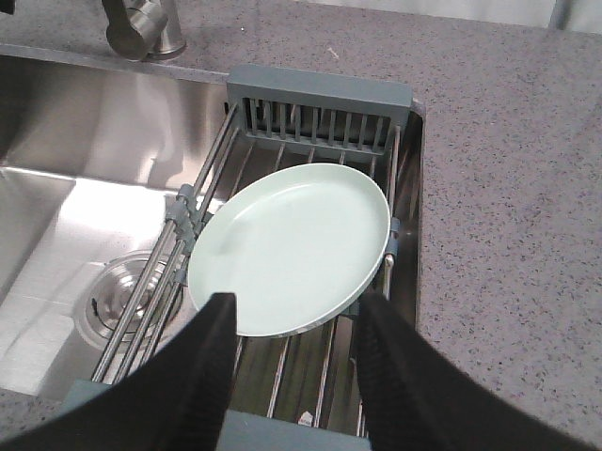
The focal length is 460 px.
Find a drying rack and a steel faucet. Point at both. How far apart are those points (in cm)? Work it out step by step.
Drying rack: pixel (319, 94), depth ~ 44.7 cm
Steel faucet: pixel (141, 28), depth ~ 42.8 cm
Offset in the image plane ~ 17.3 cm
Depth offset = 44.7 - 42.8 = 1.9 cm
Straight-line distance = sqrt(offset in the image plane**2 + depth offset**2) = sqrt(17.3**2 + 1.9**2) = 17.4 cm
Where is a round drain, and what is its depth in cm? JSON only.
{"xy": [121, 291], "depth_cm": 53.1}
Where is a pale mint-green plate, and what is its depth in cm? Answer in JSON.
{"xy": [292, 246], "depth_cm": 38.3}
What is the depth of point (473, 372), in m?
0.267
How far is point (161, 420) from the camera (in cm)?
6.3
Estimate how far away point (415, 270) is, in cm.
31.9
